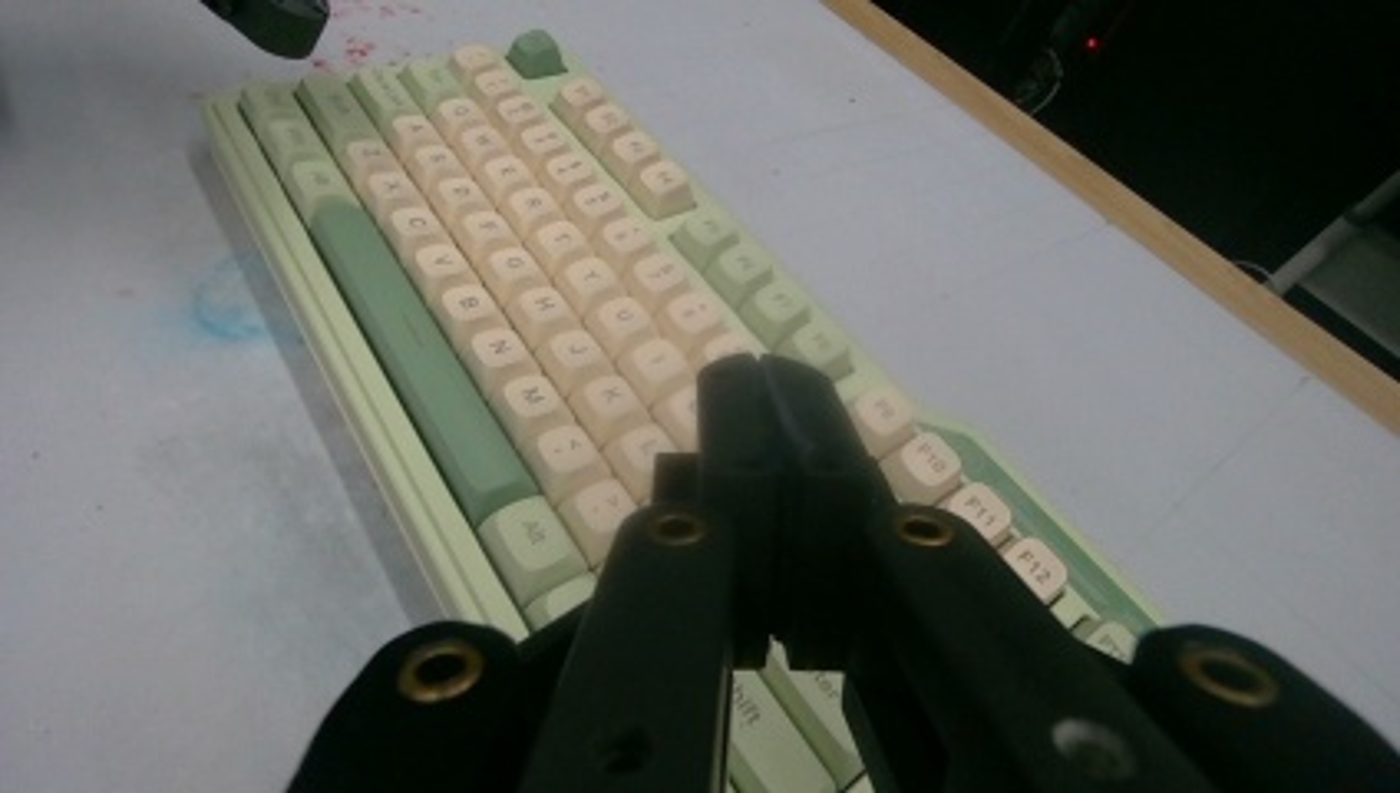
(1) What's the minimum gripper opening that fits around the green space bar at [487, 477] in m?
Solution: About 0.016 m
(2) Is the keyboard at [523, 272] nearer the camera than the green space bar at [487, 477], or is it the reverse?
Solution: The green space bar
